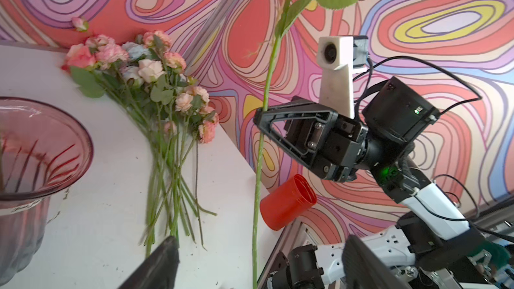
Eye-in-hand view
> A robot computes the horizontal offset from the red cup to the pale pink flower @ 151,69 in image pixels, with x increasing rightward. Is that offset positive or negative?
negative
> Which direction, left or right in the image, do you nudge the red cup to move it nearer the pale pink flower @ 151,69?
left
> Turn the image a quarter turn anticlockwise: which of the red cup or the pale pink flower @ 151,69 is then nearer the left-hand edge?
the pale pink flower
